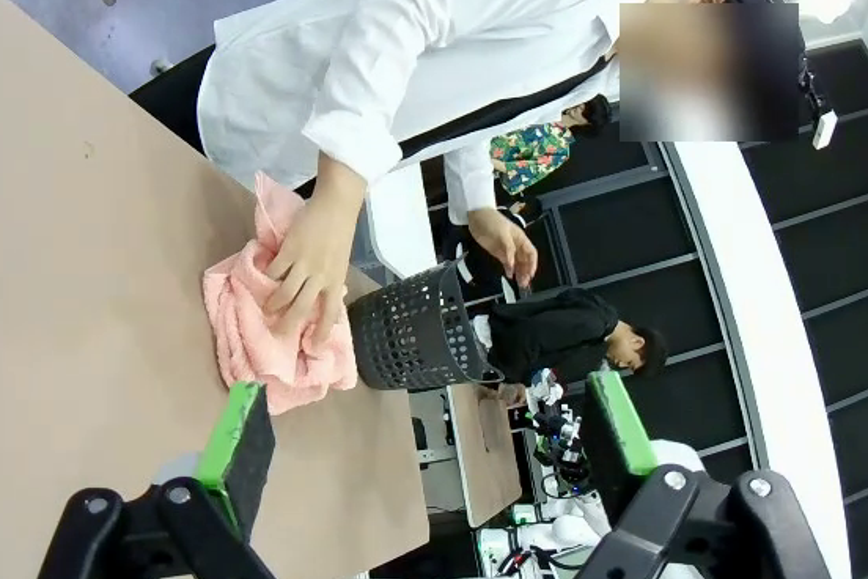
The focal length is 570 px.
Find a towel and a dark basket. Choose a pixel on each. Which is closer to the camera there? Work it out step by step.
Towel: pixel (299, 368), depth ≈ 72.6 cm
Dark basket: pixel (415, 340), depth ≈ 98.8 cm
Depths: 72.6 < 98.8
Answer: towel
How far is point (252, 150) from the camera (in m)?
0.843
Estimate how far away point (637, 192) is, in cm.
486.3
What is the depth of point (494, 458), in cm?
239.0
